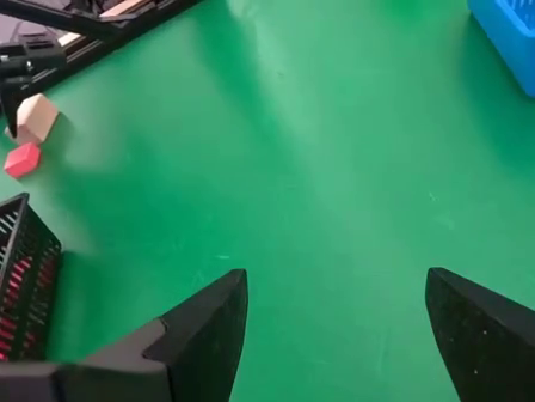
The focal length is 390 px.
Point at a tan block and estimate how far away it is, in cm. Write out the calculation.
Location: (37, 111)
Edges: (22, 144), (45, 98)
Apparent size = sqrt((45 - 22)^2 + (144 - 98)^2) = 51 px
Physical size ≈ 6.4 cm
Distance from the camera = focal length * physical size / apparent size = 390 * 6.4 / 51 = 48.9 cm
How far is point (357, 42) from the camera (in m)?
0.354
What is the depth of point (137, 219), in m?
0.318
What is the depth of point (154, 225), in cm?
30.8
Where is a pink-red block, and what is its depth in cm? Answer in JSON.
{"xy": [24, 157], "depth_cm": 41.6}
